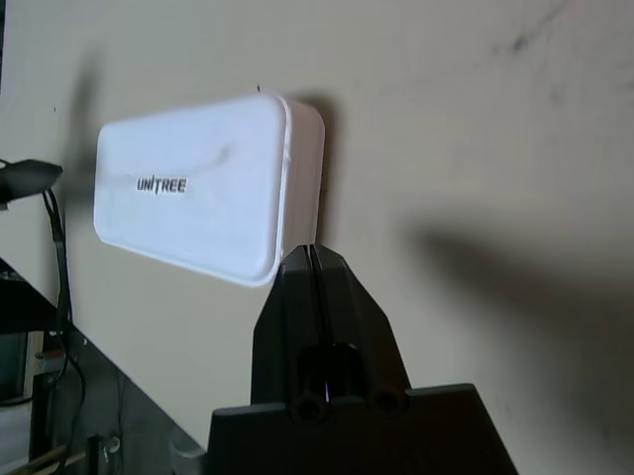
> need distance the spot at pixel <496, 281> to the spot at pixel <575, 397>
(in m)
0.044 m
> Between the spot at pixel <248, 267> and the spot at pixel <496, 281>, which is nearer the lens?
the spot at pixel <496, 281>
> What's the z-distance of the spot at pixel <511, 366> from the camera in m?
0.138 m
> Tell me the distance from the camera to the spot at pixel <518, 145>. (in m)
0.137 m
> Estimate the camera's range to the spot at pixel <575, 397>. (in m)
0.127 m
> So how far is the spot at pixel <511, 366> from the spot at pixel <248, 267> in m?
0.111 m
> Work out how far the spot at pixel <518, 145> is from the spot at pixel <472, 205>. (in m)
0.026 m
